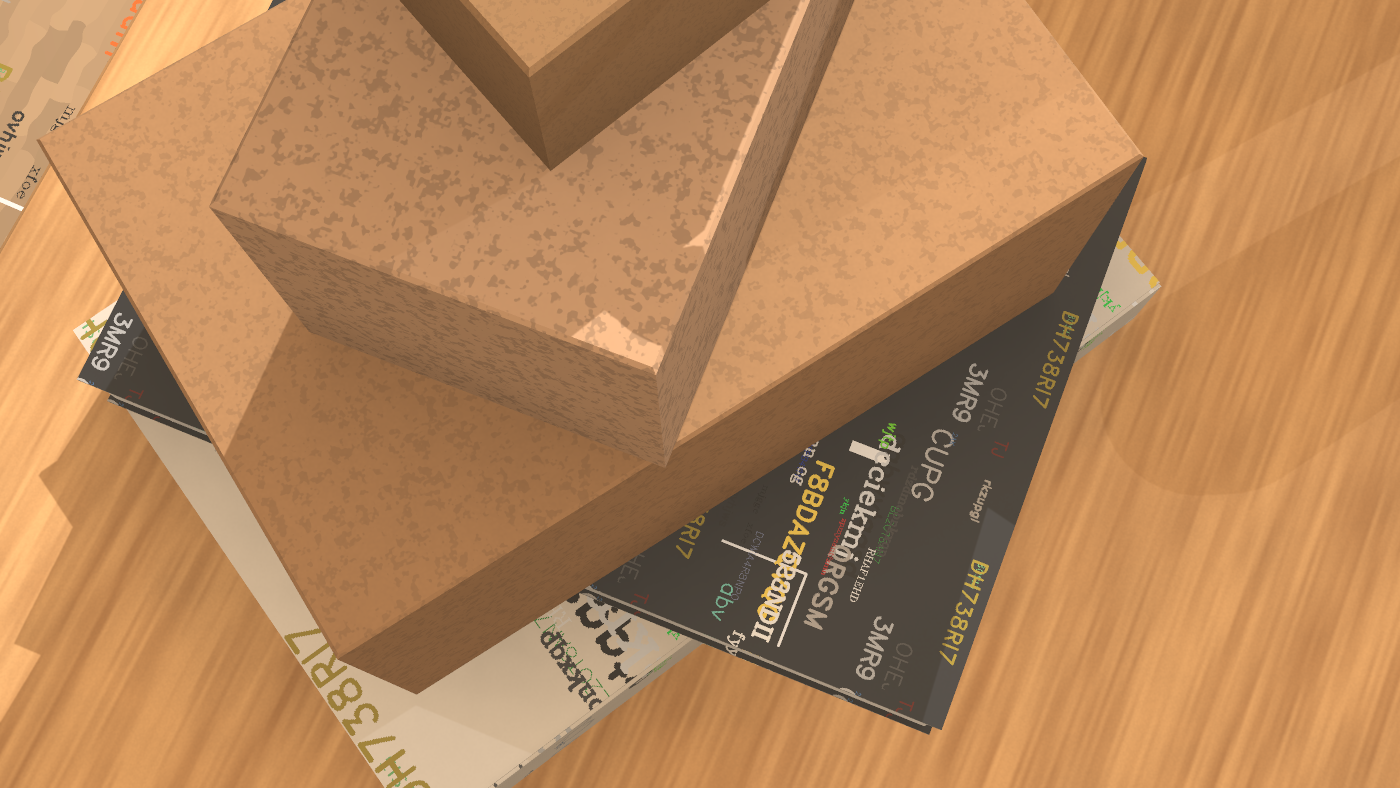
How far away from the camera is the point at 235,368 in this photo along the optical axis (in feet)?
1.065

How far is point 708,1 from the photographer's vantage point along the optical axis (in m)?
0.249

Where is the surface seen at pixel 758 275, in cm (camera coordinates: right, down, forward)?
(1.2, -2.4, 32.9)

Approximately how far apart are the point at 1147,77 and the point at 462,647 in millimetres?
273

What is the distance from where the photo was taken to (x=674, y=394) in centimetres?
28.7

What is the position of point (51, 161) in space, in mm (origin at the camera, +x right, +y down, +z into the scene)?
(-133, -48, 336)

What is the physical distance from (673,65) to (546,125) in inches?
1.08

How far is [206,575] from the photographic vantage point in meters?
0.460

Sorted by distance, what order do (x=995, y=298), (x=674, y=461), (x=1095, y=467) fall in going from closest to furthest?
(x=674, y=461)
(x=995, y=298)
(x=1095, y=467)

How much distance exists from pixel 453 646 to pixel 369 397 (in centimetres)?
7.4

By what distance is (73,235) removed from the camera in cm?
48.6

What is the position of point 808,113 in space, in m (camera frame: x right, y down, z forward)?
(0.022, -0.058, 0.337)

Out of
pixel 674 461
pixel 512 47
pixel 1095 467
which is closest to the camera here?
pixel 512 47

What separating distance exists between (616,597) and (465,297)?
164mm

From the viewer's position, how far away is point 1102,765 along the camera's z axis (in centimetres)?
44.7

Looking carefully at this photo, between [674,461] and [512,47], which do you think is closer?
[512,47]

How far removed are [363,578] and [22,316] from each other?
8.67 inches

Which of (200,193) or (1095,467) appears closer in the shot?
(200,193)

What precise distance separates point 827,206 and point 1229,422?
0.632ft

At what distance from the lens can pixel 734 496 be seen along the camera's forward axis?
41.1 centimetres

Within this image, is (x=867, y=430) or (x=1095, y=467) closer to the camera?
(x=867, y=430)

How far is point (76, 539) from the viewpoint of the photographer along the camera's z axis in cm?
46.3

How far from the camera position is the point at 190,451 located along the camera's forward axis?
438 mm
